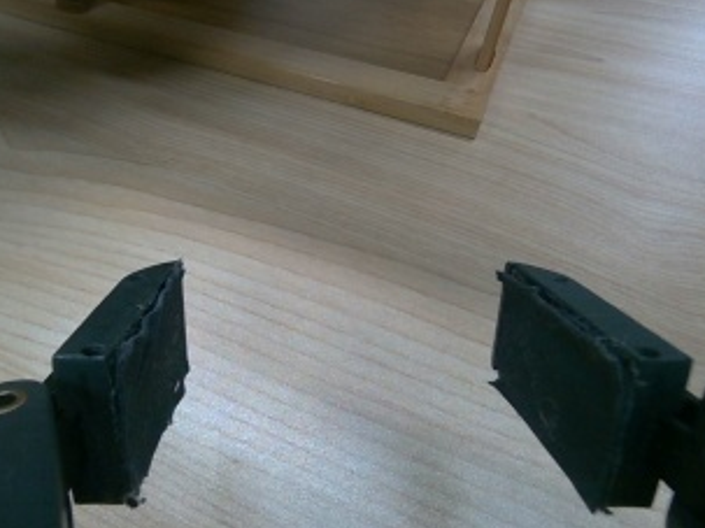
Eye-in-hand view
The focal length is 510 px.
Query: Find the distance between point <575, 38> and the camera. (Unit: millimetres)
Result: 265
Query: What's the distance from my viewpoint to point <592, 298> in millimetres?
Result: 86
Query: Using depth, how far is point <266, 422> from point <592, 298> in millimetres?
Result: 86
Query: Find the distance between point <215, 233> and the camera. (Unit: millimetres)
Result: 172
Query: distance from camera to point <571, 75> in millimetres?
Result: 245
